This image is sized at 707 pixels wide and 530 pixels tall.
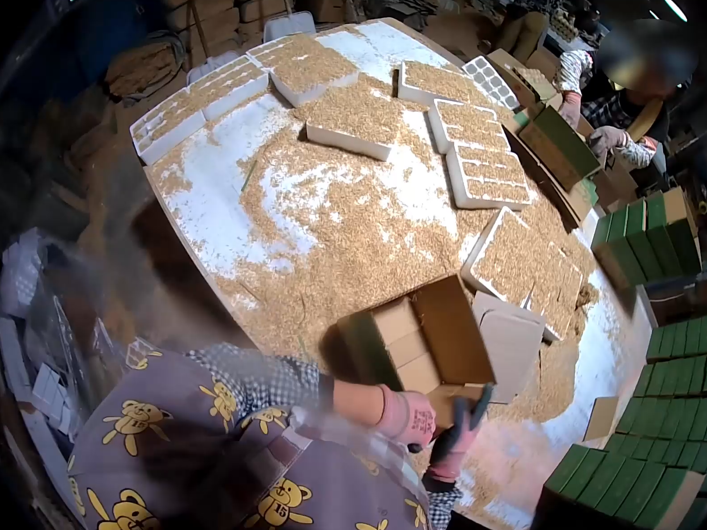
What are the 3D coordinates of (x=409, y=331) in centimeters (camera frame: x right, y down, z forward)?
(12.8, 15.3, 61.0)

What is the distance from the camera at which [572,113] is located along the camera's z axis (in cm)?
56.8

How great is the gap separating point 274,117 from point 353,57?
41.9 centimetres

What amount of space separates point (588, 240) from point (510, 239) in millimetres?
505

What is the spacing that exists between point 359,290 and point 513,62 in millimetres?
1751

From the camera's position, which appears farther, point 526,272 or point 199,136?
point 199,136

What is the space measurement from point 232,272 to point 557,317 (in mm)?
858

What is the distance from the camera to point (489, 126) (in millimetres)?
712

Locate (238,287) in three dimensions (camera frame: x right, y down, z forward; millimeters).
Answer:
(-268, 53, 601)

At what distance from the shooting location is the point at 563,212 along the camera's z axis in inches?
28.53

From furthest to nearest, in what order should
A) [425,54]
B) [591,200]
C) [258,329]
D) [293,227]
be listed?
[425,54], [591,200], [293,227], [258,329]

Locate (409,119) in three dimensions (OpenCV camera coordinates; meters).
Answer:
(0.171, -0.457, 0.763)

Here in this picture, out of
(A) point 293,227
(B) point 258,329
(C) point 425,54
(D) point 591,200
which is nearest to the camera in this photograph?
(B) point 258,329

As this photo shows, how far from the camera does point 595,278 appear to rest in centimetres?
71.9

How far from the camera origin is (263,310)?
23.09 inches

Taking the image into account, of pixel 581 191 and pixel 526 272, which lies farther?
pixel 581 191

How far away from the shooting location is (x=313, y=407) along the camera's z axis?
0.298 metres

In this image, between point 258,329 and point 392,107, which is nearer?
point 258,329

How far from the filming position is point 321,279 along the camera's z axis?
0.617 metres

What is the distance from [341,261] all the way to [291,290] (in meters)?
0.134

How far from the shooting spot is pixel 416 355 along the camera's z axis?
1.971 ft

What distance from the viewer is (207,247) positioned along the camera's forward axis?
0.611m

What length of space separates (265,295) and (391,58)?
0.956 metres
